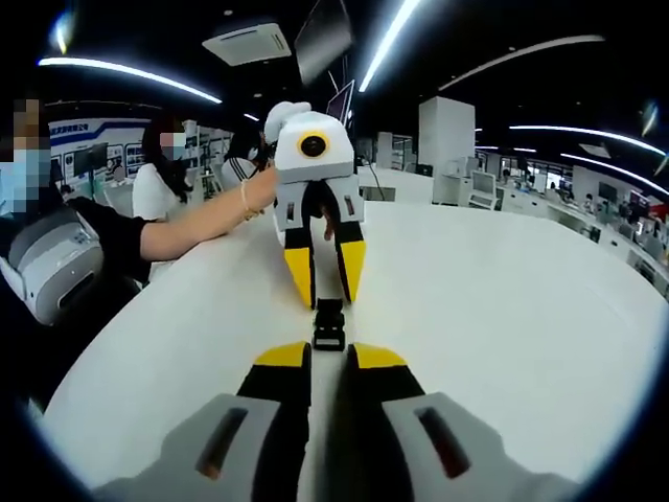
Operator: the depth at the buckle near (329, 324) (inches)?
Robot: 6.1
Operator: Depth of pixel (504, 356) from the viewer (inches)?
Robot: 4.6
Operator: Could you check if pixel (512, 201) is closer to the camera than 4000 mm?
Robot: yes
